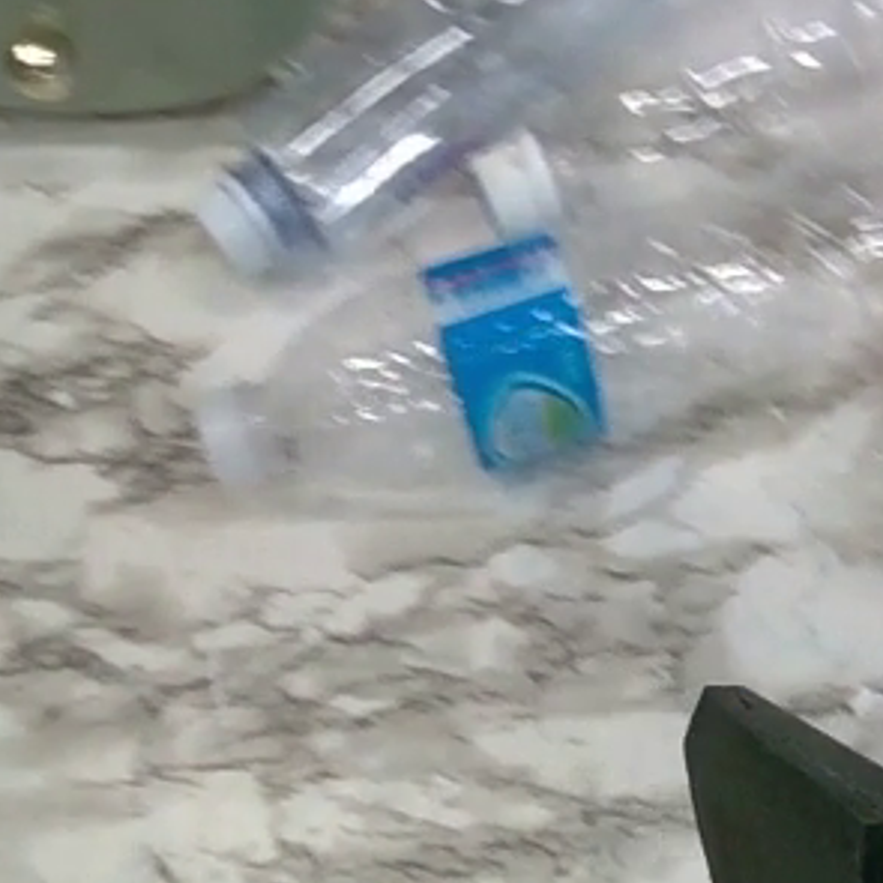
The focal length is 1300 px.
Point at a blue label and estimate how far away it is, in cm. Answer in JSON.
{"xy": [513, 333], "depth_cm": 35.6}
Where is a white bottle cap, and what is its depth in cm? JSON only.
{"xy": [231, 217], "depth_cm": 41.2}
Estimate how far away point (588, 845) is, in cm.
37.3
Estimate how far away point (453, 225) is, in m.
0.442
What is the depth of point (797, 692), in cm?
37.2
